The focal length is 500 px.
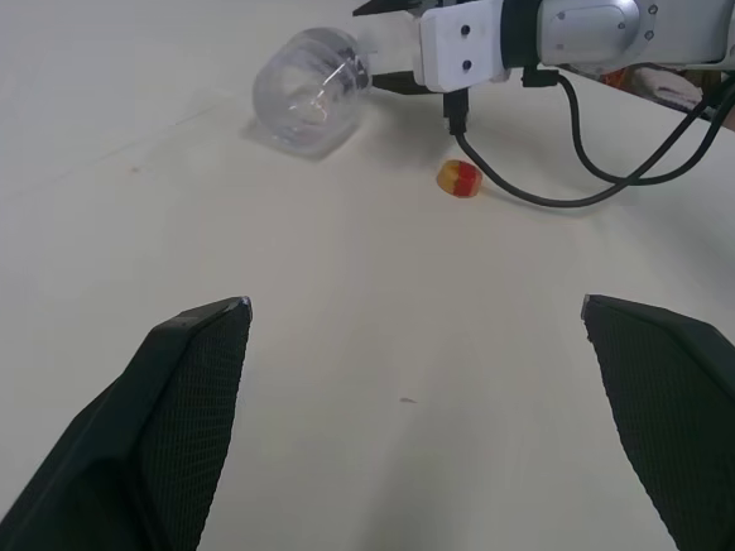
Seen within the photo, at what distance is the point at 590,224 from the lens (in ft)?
1.111

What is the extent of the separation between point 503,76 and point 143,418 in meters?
0.324

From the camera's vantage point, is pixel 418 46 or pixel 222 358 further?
pixel 418 46

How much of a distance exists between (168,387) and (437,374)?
175 mm

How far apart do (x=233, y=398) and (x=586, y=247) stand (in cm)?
28.8

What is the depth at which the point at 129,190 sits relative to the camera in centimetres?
29.3

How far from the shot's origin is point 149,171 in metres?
0.309

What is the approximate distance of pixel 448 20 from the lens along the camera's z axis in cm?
28.1

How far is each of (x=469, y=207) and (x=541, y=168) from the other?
90 mm

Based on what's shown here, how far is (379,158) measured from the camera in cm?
35.8

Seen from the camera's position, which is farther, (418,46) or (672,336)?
(418,46)

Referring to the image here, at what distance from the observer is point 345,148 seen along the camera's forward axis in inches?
14.18

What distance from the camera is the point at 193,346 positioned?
0.245ft

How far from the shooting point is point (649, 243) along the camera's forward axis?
334mm

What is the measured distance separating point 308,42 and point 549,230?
0.699 feet

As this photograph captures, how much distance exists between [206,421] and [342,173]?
0.278m

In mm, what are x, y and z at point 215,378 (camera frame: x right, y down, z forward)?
(-25, 17, 82)

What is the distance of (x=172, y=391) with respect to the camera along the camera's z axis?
0.067 metres

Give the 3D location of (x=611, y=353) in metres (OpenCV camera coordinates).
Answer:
(0.046, 0.015, 0.092)

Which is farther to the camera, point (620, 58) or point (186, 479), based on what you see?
point (620, 58)

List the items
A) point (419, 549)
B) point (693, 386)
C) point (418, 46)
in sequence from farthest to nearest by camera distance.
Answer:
1. point (418, 46)
2. point (419, 549)
3. point (693, 386)

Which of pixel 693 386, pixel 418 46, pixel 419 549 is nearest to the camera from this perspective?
pixel 693 386

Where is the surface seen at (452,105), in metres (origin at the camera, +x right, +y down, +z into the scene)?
(0.055, -0.111, 0.320)
